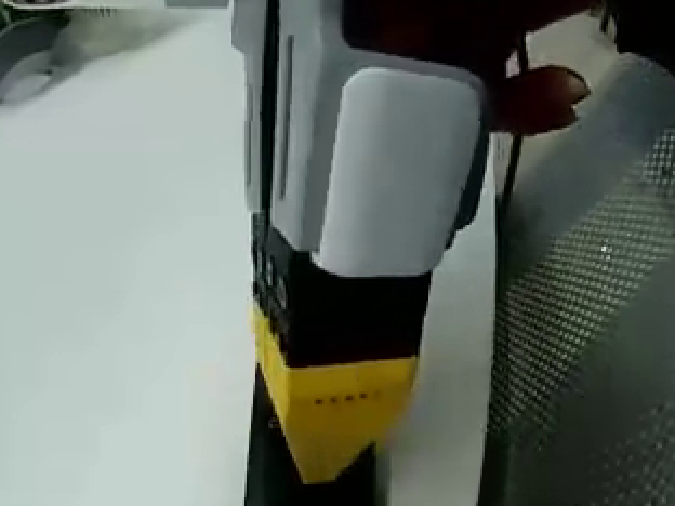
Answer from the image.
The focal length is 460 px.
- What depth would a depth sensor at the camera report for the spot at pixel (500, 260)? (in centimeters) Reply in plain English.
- The camera is separated from the spot at pixel (500, 260) by 21.1 centimetres.
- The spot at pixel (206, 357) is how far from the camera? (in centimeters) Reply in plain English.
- The estimated depth of the spot at pixel (206, 357) from the camera is 16.1 centimetres.
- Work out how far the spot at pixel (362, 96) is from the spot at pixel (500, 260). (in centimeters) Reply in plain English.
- The actual distance between the spot at pixel (362, 96) and the spot at pixel (500, 260) is close to 17.6 centimetres.
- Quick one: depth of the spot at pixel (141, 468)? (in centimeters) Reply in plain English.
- The spot at pixel (141, 468) has a depth from the camera of 12.8 centimetres.
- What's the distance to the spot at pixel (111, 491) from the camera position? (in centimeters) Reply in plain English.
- The estimated depth of the spot at pixel (111, 491) from the camera is 12.0 centimetres.
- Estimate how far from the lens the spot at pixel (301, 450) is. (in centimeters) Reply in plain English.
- The distance from the camera to the spot at pixel (301, 450) is 8.7 centimetres.
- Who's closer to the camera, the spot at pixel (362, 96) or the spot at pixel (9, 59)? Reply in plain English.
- When the spot at pixel (362, 96) and the spot at pixel (9, 59) are compared by distance to the camera, the closer is the spot at pixel (362, 96).
